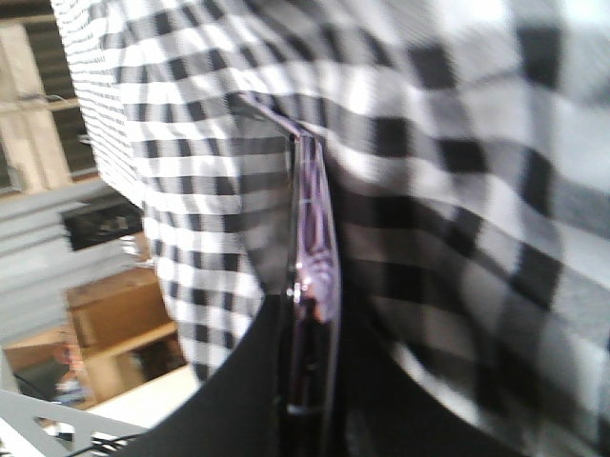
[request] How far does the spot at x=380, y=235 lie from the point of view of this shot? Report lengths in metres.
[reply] 0.125 m.
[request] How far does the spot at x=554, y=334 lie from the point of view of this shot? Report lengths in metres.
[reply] 0.086 m.
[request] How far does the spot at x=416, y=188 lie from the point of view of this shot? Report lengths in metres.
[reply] 0.110 m.
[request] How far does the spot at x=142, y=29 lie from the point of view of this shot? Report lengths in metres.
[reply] 0.228 m.
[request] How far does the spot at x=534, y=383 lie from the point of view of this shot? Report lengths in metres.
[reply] 0.094 m.
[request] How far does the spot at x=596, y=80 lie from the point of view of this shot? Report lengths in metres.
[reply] 0.067 m.
